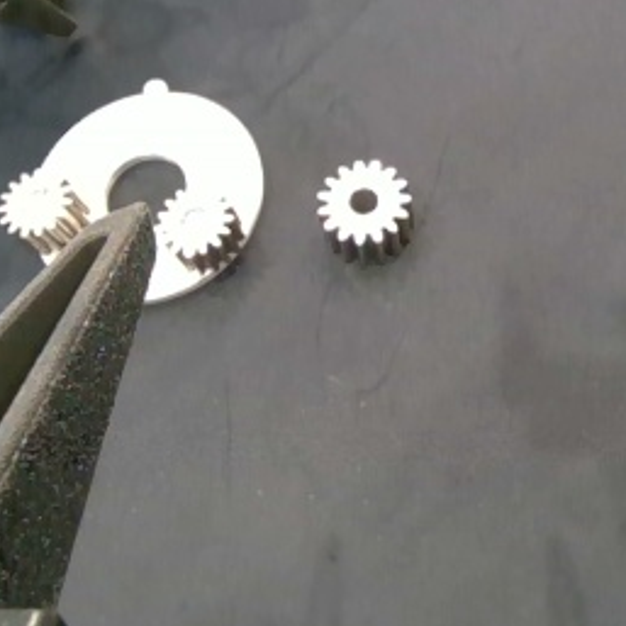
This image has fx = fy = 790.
depth to the larger gear at column 369, row 225 ... 423 mm
depth to the smaller gear at column 196, row 222 ... 441 mm
width of the smaller gear at column 196, row 222 ... 49 mm
true width of the larger gear at column 369, row 225 ... 47 mm
